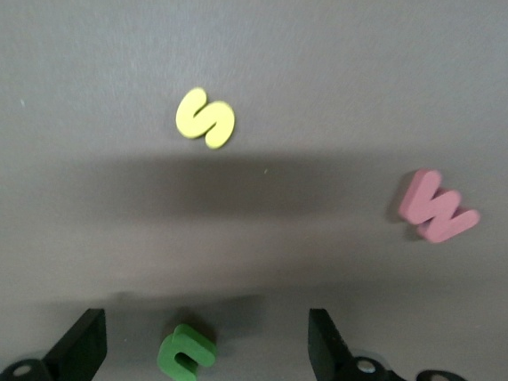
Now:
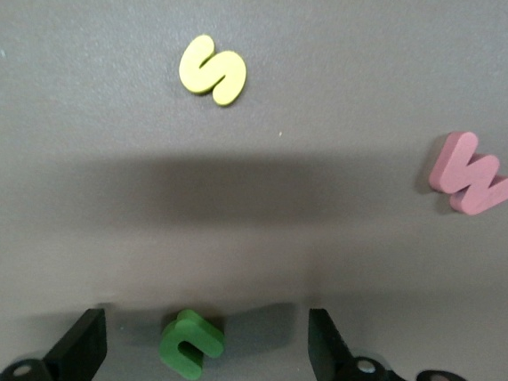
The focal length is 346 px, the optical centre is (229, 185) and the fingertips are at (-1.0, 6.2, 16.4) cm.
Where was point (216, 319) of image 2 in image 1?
[209, 327]
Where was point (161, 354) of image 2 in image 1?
[159, 364]
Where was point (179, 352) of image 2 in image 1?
[175, 361]
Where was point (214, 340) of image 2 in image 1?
[208, 351]
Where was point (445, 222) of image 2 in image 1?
[414, 246]
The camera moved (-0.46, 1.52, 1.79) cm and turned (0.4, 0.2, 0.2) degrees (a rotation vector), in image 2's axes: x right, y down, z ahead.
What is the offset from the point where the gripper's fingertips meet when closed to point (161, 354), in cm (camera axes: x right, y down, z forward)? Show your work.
Match in image 1: (159, 364)
Lens distortion: small
Corrected for the turn = (159, 364) rotated by (-0.4, -0.2, -0.2) degrees = (158, 367)
Parallax in y = 367 - 354 = 13 px
Pixels from centre = 367 - 185 = 182 px
Depth = (focal length * move down - pixels from centre * move ahead) / parallax = (346 * 1.52 - 182 * 1.79) / 13 = (525.92 - 325.78) / 13 = 200.14 / 13 = 15.4 cm
Right of the camera = (x - centre x) * depth / focal length = (161 - 229) * 15.4 / 346 = -3.0 cm
Down from the camera = (y - centre y) * depth / focal length = (354 - 185) * 15.4 / 346 = 7.5 cm
Offset = (right, down, depth) - fingertips = (-3.0, 7.5, 15.4) - (-1.0, 6.2, 16.4) = (-2.0, 1.3, -1.0) cm
If I closed now, would that point be between the fingertips? maybe
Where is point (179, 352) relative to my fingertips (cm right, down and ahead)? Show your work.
Match in image 1: (175, 361)
Lens distortion: small, but the point shifts too little to triangulate reliably
Estimated depth ~ 14.5 cm
Right of the camera = (x - centre x) * depth / focal length = (179 - 229) * 14.5 / 346 = -2.1 cm
Down from the camera = (y - centre y) * depth / focal length = (352 - 185) * 14.5 / 346 = 7.0 cm
Offset = (right, down, depth) - fingertips = (-2.1, 7.0, 14.5) - (-1.0, 6.2, 16.4) = (-1.1, 0.8, -1.9) cm
If I closed now, would that point be between the fingertips? yes
